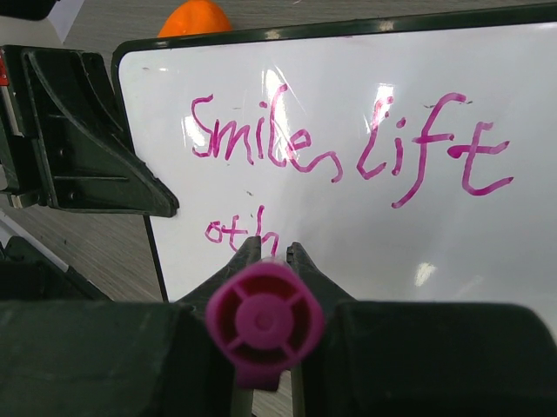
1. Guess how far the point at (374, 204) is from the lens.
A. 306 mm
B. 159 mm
B
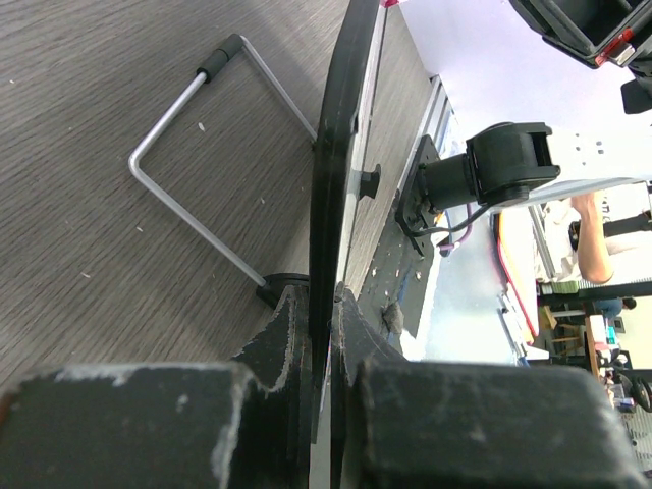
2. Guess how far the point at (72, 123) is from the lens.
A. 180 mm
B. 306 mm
A
